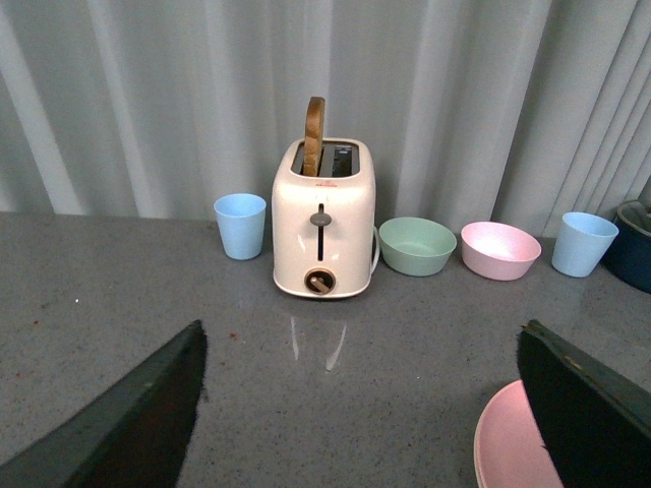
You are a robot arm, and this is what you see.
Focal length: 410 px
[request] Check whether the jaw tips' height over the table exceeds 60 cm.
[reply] No
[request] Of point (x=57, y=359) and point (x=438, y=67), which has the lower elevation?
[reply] point (x=57, y=359)
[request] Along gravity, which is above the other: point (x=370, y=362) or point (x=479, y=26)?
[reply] point (x=479, y=26)
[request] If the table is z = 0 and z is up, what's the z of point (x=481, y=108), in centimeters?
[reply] 22.3
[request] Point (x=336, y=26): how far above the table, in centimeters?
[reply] 32.4
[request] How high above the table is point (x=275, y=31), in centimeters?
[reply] 31.4
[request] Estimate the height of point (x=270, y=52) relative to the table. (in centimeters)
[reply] 28.6
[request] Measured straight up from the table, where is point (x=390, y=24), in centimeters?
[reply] 33.0
